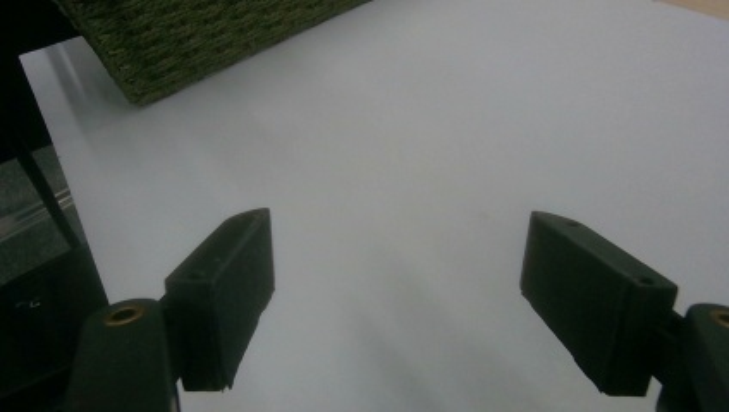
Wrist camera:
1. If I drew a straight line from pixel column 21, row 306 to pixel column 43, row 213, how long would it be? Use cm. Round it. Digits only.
93
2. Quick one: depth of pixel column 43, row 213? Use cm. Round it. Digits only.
101
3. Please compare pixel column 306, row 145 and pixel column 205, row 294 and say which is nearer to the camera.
pixel column 205, row 294
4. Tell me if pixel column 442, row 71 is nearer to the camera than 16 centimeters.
no
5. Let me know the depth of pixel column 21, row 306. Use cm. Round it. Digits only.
30
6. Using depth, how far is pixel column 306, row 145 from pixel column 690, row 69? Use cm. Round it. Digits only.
30
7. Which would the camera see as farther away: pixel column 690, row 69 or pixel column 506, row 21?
pixel column 506, row 21
